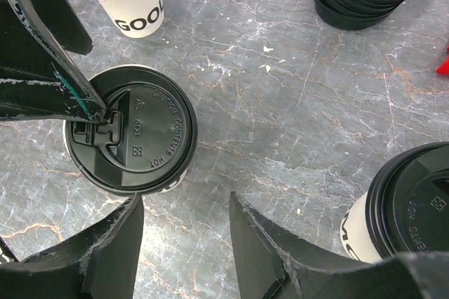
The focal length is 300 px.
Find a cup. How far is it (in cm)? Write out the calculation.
Position in the image: (135, 14)
Opposite edges: (111, 18), (163, 18)
Size in the image = 163 - 111 = 52 px
True size ≈ 6.2 cm
Distance from the camera = focal length · true size / size in the image = 300 · 6.2 / 52 = 35.8 cm
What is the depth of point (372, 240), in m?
0.169
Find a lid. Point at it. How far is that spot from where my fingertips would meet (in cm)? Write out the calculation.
Where the fingertips would meet: at (185, 201), depth ≈ 15.0 cm
Lid: at (132, 151), depth ≈ 19.7 cm
Ahead = object depth - fingertip depth = 19.7 - 15.0 = 4.7 cm
Right of the fingertips ≈ -3.5 cm
Down from the fingertips ≈ -2.7 cm
Total distance = √(ahead² + right² + down²) = √(4.7² + (-3.5)² + (-2.7)²) = 6.5 cm
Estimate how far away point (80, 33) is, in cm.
22.6
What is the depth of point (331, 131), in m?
0.297
